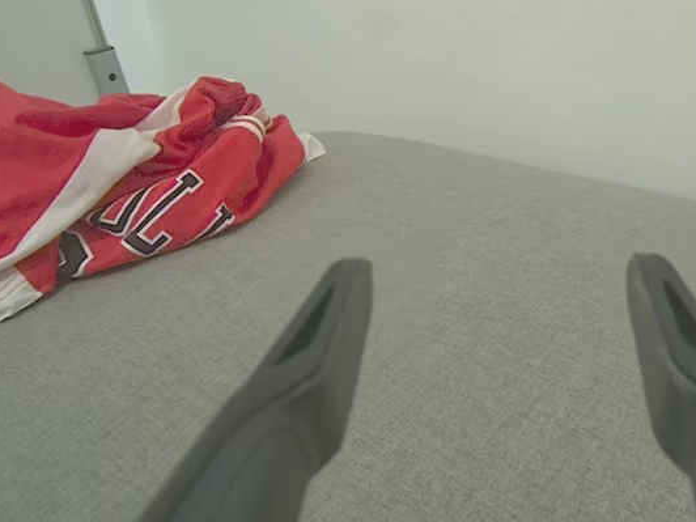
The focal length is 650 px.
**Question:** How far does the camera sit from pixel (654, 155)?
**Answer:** 0.574 meters

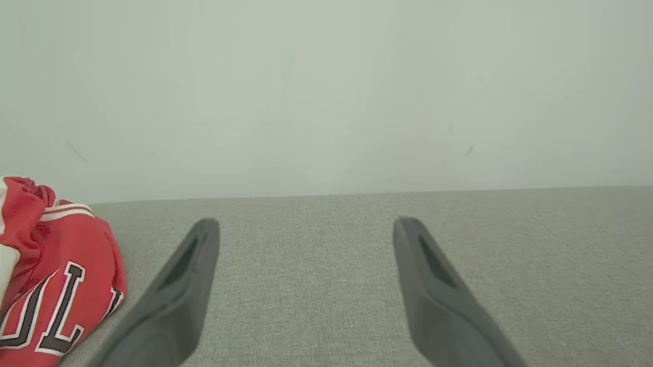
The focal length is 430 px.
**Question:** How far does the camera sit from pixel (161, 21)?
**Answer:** 0.569 meters

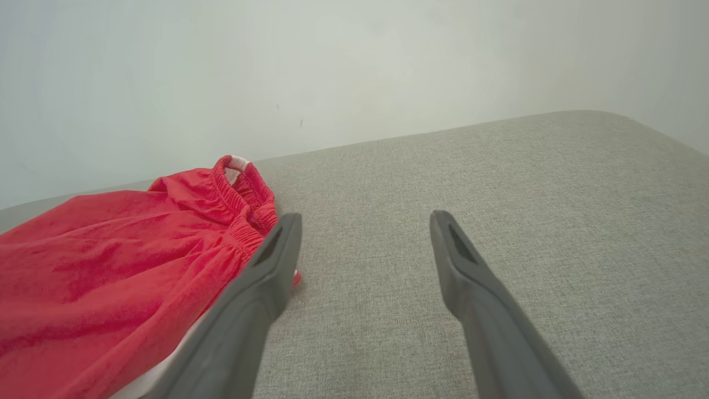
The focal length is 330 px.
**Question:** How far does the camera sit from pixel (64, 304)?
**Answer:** 0.223 meters

